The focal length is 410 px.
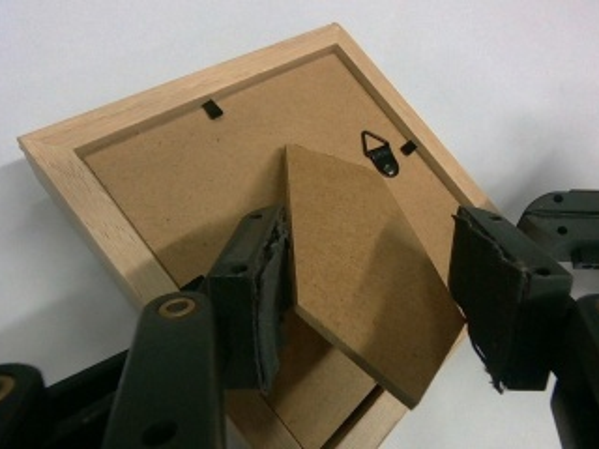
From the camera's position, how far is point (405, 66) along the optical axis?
0.209 meters

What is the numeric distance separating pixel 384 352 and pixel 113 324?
8.8 centimetres

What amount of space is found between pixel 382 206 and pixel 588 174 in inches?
7.63

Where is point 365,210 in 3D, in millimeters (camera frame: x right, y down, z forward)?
(18, -4, 105)

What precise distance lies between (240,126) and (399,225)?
6.1 centimetres

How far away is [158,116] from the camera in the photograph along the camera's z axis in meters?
0.120

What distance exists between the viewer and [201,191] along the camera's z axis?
11.8cm

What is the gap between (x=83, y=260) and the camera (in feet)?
0.421

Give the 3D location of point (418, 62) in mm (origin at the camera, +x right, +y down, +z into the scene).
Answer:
(64, -88, 214)

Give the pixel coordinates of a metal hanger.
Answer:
(382, 150)

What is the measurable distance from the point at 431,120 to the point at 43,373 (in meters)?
0.186

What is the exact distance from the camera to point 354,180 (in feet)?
0.388

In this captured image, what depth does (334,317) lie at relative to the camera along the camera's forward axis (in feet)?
0.246

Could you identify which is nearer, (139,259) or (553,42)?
(139,259)

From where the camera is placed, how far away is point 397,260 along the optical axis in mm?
92

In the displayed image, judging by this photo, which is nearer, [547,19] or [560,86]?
[560,86]

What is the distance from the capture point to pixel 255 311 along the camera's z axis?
6.9 cm

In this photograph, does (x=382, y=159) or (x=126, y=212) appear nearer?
(x=126, y=212)
